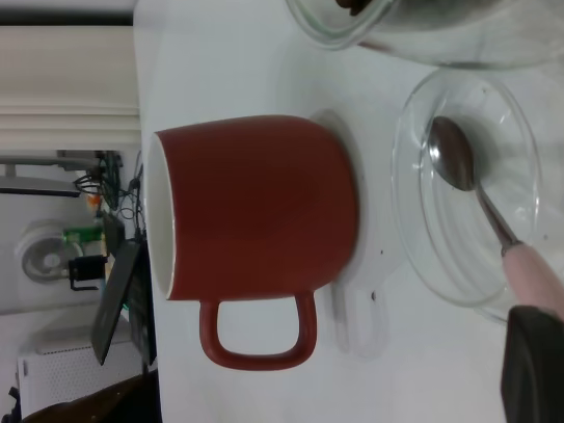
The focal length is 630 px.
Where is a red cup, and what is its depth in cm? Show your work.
Pixel: (252, 200)
Edges: (251, 117), (251, 369)
Size in the image = 369 - 117 = 252 px
Real size ~ 11.9 cm
Distance from the camera = focal length * real size / size in the image = 630 * 11.9 / 252 = 29.8 cm
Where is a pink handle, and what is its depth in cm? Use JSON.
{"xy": [536, 287], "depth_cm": 13.0}
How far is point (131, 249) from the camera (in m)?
1.42
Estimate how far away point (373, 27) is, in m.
0.12
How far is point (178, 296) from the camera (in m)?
0.28
